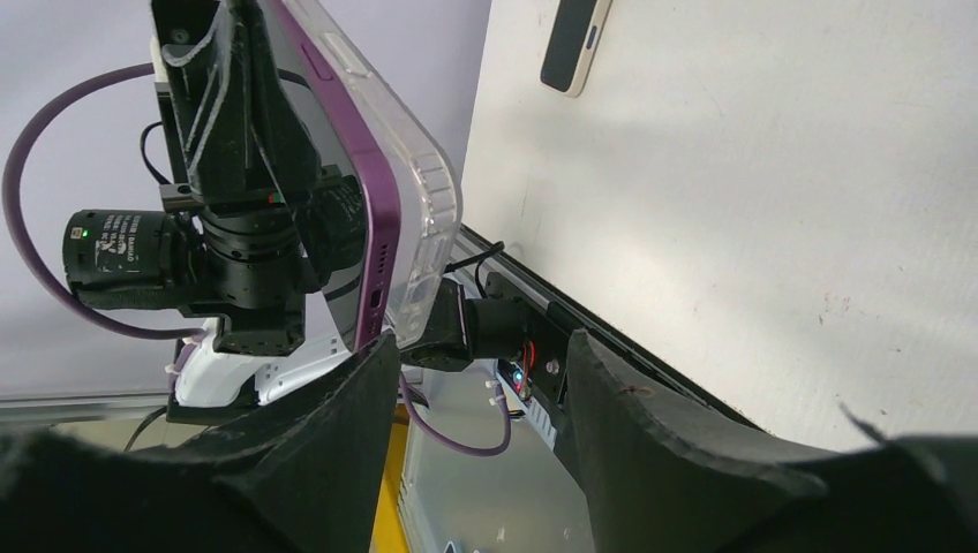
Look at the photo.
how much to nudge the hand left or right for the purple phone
Left 3.2 centimeters.

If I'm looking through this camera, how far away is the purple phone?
11.2 centimeters.

